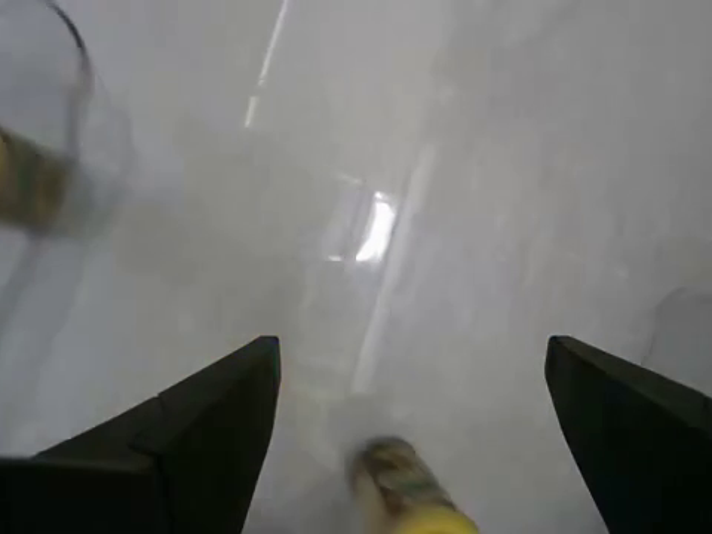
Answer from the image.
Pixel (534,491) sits 0.343 metres from the camera.
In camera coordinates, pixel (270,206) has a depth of 0.307 metres.
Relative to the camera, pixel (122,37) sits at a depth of 0.290 metres.
